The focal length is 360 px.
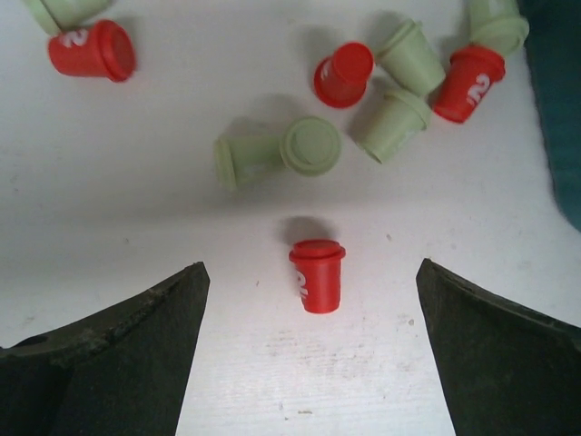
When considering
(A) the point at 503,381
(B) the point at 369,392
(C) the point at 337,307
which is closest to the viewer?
(A) the point at 503,381

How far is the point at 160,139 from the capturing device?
0.24 meters

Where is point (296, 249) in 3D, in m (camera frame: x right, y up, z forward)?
(0.003, -0.019, 0.224)

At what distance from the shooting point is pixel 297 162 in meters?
0.20

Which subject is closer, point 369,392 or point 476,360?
point 476,360

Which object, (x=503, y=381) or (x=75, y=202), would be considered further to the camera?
(x=75, y=202)

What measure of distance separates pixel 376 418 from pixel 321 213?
0.15 m

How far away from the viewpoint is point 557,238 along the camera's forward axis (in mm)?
257

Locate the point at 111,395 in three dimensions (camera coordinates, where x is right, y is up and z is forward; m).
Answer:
(-0.040, -0.039, 0.078)

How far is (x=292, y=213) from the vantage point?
0.25m

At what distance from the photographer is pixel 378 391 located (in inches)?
9.87

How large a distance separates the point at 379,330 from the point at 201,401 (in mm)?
134

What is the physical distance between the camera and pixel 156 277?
0.24 meters

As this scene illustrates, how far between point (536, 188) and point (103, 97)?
313 mm

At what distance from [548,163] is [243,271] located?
23.2cm

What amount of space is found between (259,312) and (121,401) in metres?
0.17

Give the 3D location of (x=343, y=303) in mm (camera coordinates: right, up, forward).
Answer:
(37, -59, 249)

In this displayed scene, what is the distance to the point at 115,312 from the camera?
9.5 cm

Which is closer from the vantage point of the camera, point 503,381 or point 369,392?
point 503,381

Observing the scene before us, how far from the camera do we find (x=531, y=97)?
0.25 m

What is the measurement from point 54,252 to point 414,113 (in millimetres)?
254

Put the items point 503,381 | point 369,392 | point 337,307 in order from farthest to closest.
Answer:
point 369,392
point 337,307
point 503,381

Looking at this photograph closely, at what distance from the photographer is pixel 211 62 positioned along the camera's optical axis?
0.797 ft
